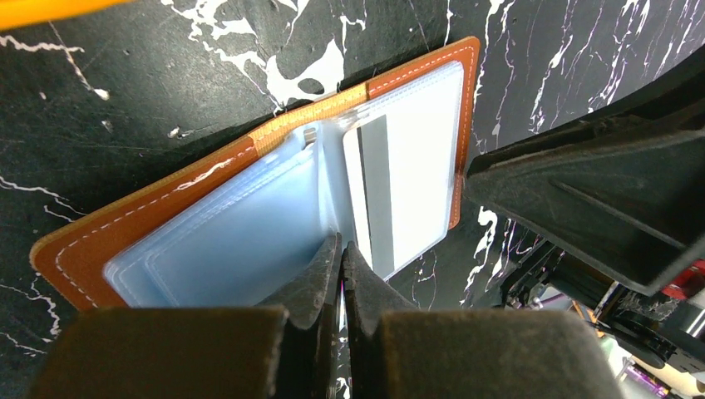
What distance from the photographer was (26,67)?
0.230 ft

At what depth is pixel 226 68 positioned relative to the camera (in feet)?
0.308

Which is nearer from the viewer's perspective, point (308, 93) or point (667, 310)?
point (308, 93)

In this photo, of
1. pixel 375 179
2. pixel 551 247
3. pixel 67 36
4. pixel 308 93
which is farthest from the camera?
pixel 551 247

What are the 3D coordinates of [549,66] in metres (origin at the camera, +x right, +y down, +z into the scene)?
(0.115, -0.078, 0.202)

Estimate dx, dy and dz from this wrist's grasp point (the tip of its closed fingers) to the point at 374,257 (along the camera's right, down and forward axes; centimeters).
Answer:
(1.5, 0.6, 0.8)

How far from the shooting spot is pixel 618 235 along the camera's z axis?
14.4 cm

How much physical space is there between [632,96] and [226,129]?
162 mm

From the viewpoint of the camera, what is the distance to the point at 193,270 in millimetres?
102

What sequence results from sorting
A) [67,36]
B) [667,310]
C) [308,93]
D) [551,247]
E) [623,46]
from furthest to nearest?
[551,247] > [667,310] > [623,46] > [308,93] > [67,36]

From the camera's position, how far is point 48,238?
8.4 cm

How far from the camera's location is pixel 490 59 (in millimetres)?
164

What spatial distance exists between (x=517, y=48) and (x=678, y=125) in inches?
3.15

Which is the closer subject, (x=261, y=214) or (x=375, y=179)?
(x=261, y=214)

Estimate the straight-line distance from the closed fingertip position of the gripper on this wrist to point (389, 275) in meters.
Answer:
0.039

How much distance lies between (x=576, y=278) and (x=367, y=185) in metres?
0.342

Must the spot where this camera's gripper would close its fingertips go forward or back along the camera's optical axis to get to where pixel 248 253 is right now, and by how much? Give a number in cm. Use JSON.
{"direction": "back", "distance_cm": 3.8}

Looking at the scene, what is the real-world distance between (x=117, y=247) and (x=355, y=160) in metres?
0.074

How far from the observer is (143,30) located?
7.9 centimetres

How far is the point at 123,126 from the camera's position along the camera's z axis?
8.5cm

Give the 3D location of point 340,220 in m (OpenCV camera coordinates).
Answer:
(-0.002, 0.006, 0.133)

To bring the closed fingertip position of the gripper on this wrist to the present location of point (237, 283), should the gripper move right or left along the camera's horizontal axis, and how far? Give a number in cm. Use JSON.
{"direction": "left", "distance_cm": 3.2}

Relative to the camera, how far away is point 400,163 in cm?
14.0

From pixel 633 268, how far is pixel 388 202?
10.0cm

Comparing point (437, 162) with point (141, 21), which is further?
point (437, 162)

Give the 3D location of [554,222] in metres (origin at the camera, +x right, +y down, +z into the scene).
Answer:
(0.089, 0.008, 0.153)

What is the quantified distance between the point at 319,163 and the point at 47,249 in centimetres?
7.4
